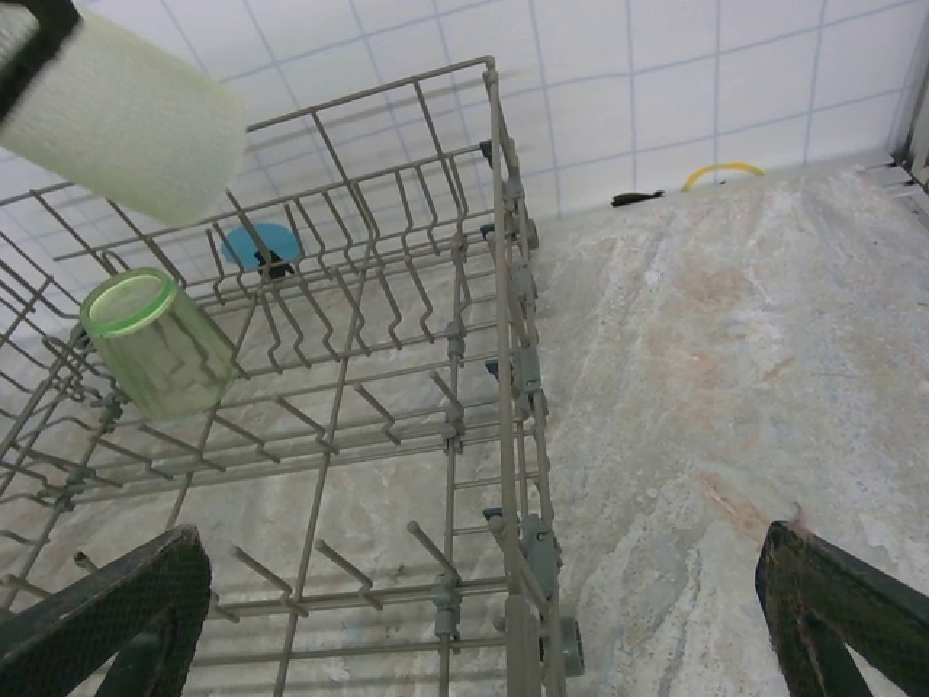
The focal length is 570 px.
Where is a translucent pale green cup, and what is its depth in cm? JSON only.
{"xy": [157, 344], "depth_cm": 38.2}
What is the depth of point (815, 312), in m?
0.39
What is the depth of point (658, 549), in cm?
31.2
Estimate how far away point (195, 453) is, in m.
0.44
